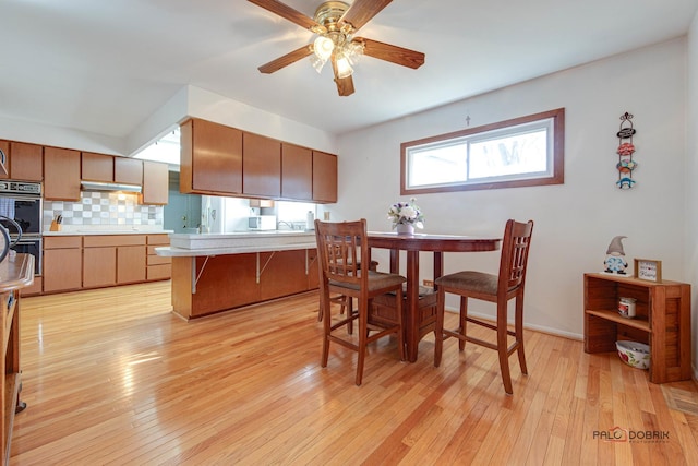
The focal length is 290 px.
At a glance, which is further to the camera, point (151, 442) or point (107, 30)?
point (107, 30)

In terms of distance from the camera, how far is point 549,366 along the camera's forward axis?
2.04m

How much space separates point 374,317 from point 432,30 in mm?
2232

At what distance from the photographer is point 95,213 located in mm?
4684

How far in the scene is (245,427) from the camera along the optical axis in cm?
142

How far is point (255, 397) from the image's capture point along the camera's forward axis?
1656 mm

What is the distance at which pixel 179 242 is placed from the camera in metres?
2.95

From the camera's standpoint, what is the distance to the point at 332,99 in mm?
3252

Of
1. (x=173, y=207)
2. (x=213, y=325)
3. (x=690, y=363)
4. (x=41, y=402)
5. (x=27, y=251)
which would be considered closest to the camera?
(x=41, y=402)

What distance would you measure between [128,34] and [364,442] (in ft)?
10.1

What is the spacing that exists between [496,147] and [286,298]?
306cm

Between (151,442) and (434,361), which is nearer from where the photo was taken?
(151,442)

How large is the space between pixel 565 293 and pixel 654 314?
30.5 inches

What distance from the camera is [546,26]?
2025 mm

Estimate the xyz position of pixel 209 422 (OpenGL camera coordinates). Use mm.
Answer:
(-700, -955, -1444)

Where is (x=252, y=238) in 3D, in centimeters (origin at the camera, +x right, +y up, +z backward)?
(-111, -6, -329)

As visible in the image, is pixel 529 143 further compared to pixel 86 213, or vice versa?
pixel 86 213

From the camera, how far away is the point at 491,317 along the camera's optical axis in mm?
3090

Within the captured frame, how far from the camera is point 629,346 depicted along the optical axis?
2109mm

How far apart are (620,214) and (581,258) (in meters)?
0.45

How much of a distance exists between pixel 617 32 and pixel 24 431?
4307mm

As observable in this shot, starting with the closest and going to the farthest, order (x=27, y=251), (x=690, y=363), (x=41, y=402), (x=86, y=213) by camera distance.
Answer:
(x=41, y=402) < (x=690, y=363) < (x=27, y=251) < (x=86, y=213)

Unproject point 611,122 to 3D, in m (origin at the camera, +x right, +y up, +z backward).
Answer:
(2.18, 0.91, -2.38)
